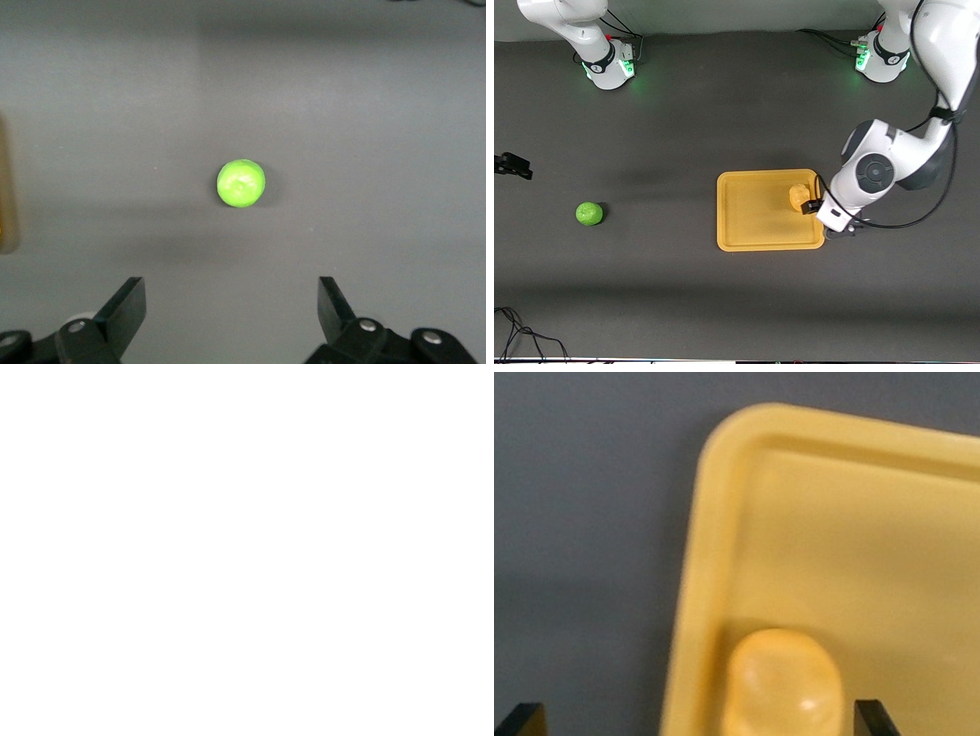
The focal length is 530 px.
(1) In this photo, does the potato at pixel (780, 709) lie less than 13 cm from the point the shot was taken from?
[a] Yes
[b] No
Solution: b
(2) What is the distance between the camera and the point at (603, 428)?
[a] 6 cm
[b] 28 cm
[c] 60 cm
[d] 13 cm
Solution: b
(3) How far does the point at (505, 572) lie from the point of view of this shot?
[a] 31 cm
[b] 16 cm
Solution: a
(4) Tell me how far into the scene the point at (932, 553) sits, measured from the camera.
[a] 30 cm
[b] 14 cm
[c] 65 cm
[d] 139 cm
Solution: a
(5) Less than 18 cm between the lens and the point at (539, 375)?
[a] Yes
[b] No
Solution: b
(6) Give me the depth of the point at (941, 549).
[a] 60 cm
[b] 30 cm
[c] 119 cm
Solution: b
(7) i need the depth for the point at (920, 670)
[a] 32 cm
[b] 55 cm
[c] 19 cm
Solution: a
